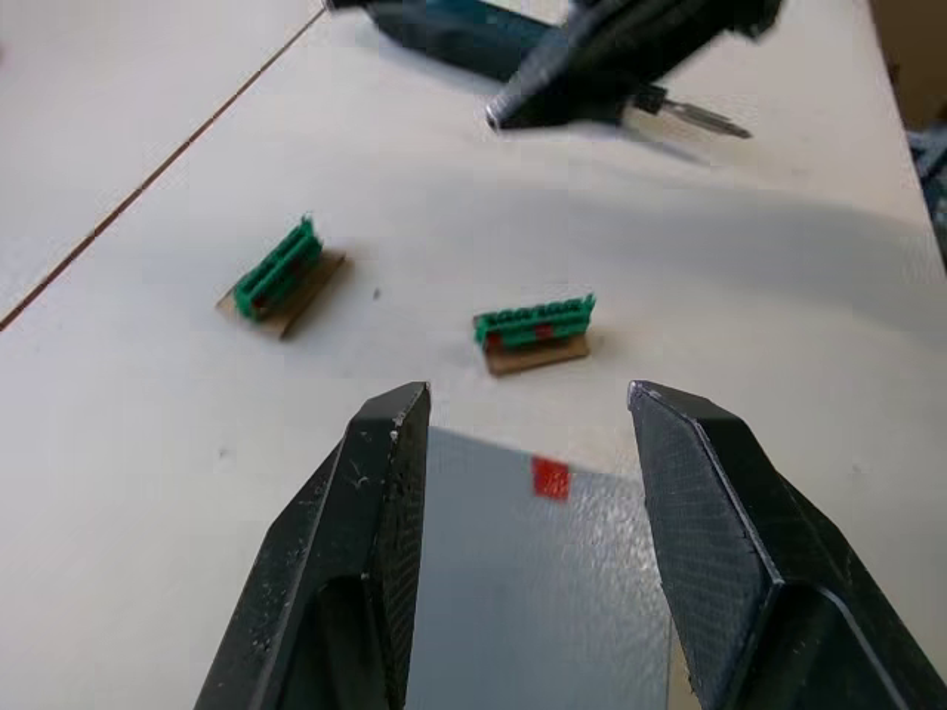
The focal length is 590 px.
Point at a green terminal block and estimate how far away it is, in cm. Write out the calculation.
Location: (264, 289)
Endpoints: (266, 257), (297, 288)
Apparent size = √((297 − 266)² + (288 − 257)²) = 44 px
Actual size ≈ 1.7 cm
Depth = focal length × actual size ÷ apparent size = 590 × 1.7 ÷ 44 = 22.8 cm
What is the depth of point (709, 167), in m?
0.332
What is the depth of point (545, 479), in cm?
15.0
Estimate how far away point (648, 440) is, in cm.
9.3
